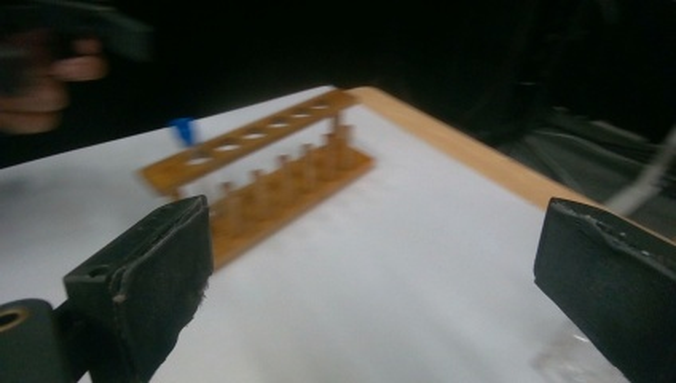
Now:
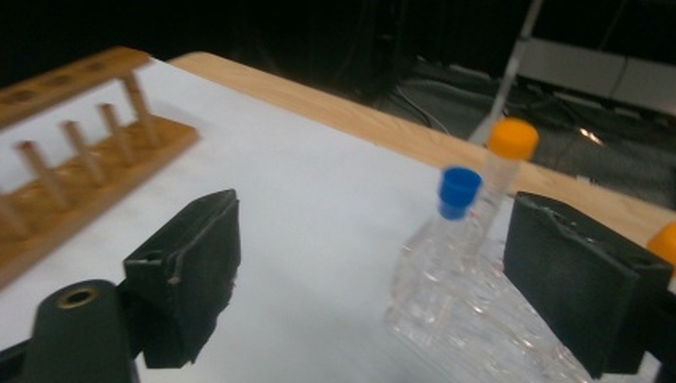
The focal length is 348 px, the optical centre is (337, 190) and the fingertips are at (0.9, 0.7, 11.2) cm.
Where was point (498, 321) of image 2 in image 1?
out of view
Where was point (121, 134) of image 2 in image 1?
[330, 157]
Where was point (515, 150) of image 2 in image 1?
out of view
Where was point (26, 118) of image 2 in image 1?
[282, 138]
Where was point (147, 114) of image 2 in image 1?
[345, 143]
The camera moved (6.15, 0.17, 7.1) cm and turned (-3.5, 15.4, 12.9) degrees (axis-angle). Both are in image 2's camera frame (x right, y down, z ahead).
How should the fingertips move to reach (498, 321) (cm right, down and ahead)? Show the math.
Same point in image 1: out of view, so can't triangulate
Depth ≈ 15.9 cm
Right of the camera = (x - centre x) * depth / focal length = (498 - 337) * 15.9 / 348 = 7.4 cm
Down from the camera = (y - centre y) * depth / focal length = (321 - 190) * 15.9 / 348 = 6.0 cm
Offset = (right, down, depth) - fingertips = (7.4, 6.0, 15.9) - (0.9, 0.7, 11.2) = (6.5, 5.3, 4.7) cm
Between the fingers? no
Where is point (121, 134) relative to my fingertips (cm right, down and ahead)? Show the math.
Same point in image 1: (330, 157)
Lens distortion: small
Corrected for the turn = (330, 157) rotated by (3.5, -15.4, -12.9) degrees = (224, 147)
Parallax in x = 224 - 121 = 103 px
Pixels from centre = 224 - 337 = -113 px
Depth = (focal length * move right - pixels from centre * move ahead) / parallax = (348 * 6.15 - (-113) * 7.1) / 103 = (2140.2 - (-802.3)) / 103 = 2942.5 / 103 = 28.6 cm
Right of the camera = (x - centre x) * depth / focal length = (121 - 337) * 28.6 / 348 = -17.8 cm
Down from the camera = (y - centre y) * depth / focal length = (134 - 190) * 28.6 / 348 = -4.6 cm
Offset = (right, down, depth) - fingertips = (-17.8, -4.6, 28.6) - (0.9, 0.7, 11.2) = (-18.7, -5.3, 17.4) cm
Between the fingers? no
